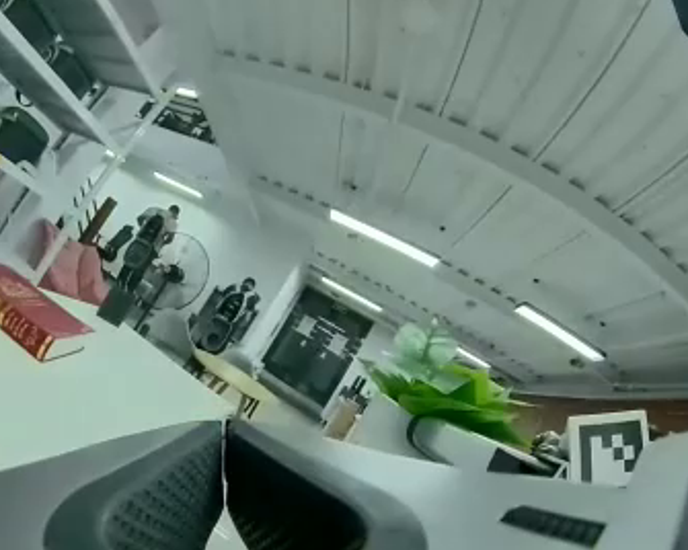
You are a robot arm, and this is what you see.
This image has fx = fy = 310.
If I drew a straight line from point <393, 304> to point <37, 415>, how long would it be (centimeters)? about 520.0cm
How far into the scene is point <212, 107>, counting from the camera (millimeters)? about 2721mm
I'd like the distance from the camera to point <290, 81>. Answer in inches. about 89.0in
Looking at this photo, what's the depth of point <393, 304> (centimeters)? about 529.5cm
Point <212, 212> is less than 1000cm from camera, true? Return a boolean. true
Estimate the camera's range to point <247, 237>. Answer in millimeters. about 4810mm
